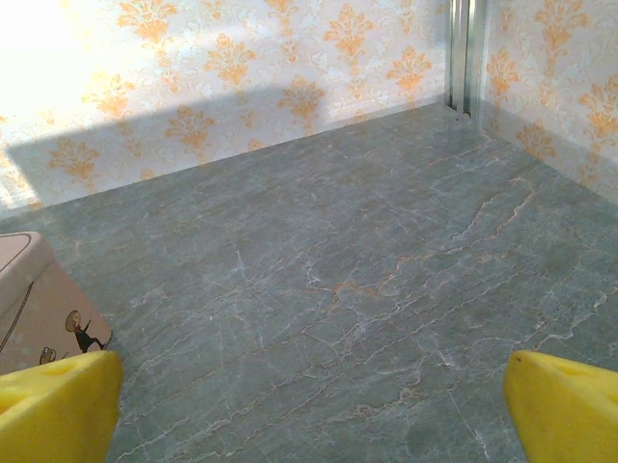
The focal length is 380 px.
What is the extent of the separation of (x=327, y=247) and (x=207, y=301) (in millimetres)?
96

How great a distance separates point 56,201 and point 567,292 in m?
0.539

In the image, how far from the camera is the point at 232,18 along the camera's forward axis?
409 mm

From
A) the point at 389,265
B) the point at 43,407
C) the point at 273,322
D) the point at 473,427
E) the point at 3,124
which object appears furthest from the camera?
the point at 3,124

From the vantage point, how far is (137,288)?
0.289m

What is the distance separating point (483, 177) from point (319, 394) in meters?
0.235

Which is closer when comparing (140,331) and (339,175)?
(140,331)

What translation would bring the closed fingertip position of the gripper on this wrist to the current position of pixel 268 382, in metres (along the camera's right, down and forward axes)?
(-0.024, 0.049, 0.112)

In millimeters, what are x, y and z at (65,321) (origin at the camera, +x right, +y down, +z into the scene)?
(-144, 54, 218)

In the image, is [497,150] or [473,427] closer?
[473,427]

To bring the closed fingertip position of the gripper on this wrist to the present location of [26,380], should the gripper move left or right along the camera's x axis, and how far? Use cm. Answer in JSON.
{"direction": "left", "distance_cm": 5.8}

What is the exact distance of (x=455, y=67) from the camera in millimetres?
472

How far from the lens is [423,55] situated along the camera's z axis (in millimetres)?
475

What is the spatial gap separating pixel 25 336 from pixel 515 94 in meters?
0.486

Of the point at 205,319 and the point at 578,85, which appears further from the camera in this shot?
the point at 578,85

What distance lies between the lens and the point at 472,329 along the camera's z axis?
0.208 m

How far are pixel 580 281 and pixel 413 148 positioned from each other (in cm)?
21.2

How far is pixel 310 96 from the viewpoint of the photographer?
473mm

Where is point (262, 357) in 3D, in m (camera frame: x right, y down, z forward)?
(-0.030, 0.075, 0.219)

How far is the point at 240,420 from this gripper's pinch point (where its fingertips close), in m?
0.122

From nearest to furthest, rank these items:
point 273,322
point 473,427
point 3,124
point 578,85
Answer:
point 473,427
point 273,322
point 578,85
point 3,124

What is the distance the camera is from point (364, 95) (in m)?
0.487

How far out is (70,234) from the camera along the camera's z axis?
37.8cm

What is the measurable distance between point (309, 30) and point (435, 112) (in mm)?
177

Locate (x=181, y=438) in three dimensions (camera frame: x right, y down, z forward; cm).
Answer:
(-6.7, 10.6, 18.9)

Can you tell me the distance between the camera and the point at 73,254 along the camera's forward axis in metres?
0.346

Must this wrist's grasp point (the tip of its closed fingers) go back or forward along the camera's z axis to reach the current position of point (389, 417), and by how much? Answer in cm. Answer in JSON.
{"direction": "forward", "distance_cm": 8.6}
